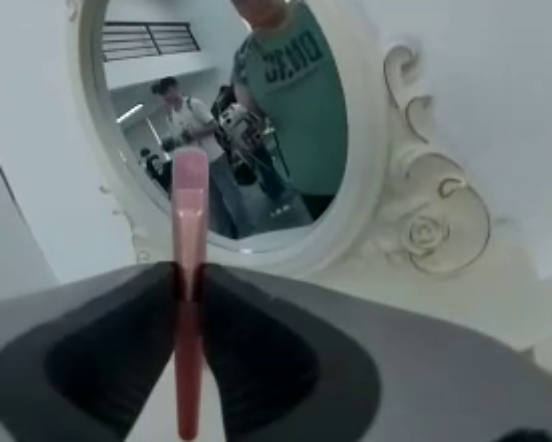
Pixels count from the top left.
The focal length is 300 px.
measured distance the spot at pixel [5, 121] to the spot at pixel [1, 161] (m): 0.21
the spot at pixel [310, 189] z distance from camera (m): 0.47
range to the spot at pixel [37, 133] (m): 0.60
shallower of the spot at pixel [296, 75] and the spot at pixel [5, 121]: spot at pixel [296, 75]
